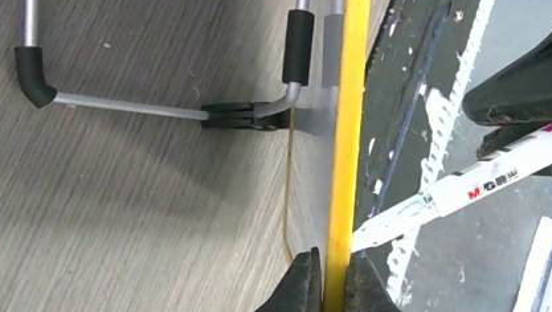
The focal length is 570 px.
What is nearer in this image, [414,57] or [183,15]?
[183,15]

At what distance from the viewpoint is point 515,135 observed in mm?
168

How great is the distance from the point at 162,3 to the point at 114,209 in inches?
4.29

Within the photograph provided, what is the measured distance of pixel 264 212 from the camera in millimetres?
366

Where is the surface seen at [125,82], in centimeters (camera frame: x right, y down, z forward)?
(-7.4, -3.6, 29.8)

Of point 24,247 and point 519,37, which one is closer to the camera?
point 24,247

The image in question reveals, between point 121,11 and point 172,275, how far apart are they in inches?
5.56

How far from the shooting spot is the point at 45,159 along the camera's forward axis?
0.273 meters

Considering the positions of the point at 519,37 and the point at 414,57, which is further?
the point at 519,37

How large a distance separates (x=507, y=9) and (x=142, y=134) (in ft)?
1.385

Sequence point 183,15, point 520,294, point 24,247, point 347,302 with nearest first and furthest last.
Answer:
point 347,302, point 24,247, point 183,15, point 520,294

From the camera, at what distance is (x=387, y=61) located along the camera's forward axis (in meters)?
0.442

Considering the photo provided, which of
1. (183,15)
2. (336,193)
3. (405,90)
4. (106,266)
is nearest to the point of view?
(336,193)

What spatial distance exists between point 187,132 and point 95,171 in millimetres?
56

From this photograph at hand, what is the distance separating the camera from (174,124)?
0.318m

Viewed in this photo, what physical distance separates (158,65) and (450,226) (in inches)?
12.85

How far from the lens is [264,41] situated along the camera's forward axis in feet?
1.174

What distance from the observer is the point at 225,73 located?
34.0 cm

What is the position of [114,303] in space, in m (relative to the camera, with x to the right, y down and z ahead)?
(-0.082, 0.077, 0.300)

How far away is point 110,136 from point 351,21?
199mm

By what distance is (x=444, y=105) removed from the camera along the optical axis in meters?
0.498

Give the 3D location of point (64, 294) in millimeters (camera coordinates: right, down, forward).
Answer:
(-101, 67, 282)

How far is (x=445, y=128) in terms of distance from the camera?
50.0cm
